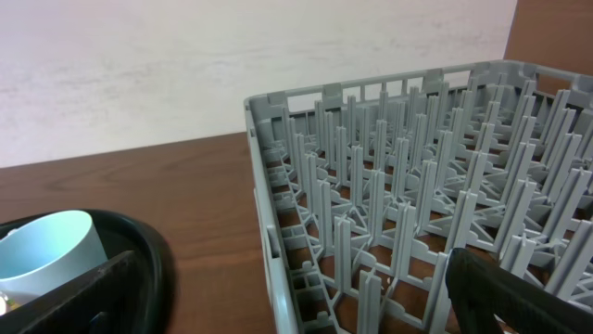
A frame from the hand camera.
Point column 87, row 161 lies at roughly 562 mm from the camera.
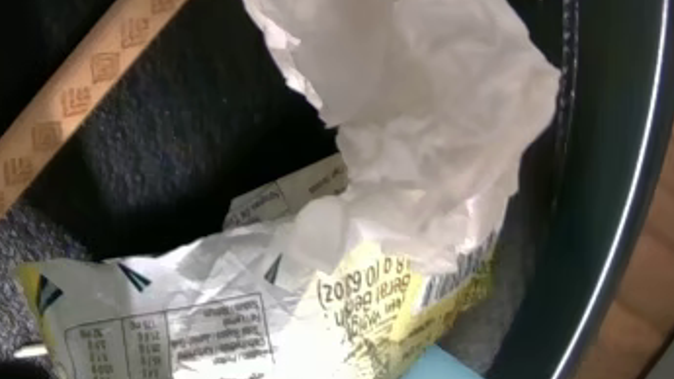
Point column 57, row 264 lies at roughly 102 mm from the camera.
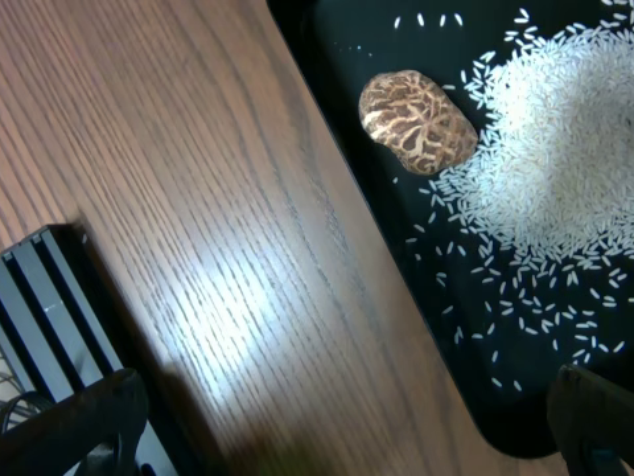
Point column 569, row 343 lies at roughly 227 mm from the camera.
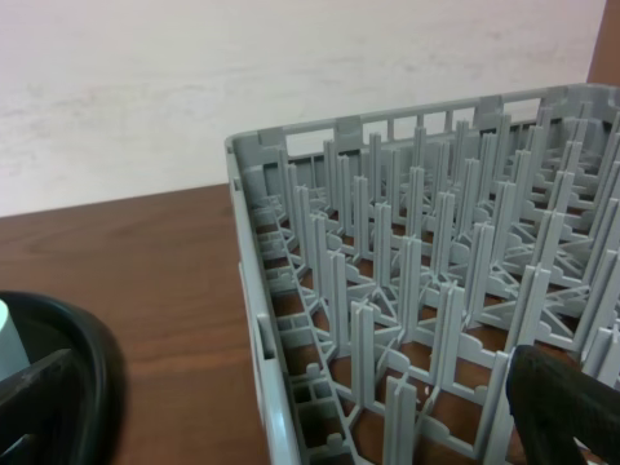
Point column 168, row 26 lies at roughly 496 mm from the camera.
